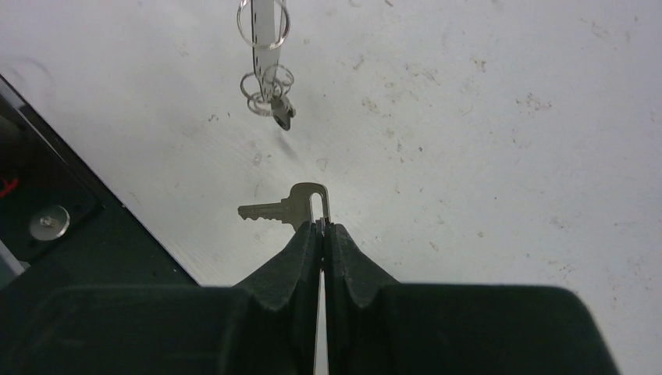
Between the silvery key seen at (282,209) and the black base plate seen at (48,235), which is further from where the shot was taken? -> The black base plate.
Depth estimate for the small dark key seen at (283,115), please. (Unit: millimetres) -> Approx. 317 mm.
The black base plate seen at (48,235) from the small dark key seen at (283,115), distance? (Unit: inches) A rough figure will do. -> Approx. 9 in.
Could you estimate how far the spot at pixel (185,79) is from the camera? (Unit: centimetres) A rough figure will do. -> Approx. 34 cm.
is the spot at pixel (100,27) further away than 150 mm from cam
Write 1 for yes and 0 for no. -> 1
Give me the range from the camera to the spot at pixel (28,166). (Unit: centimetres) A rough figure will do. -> Approx. 29 cm.
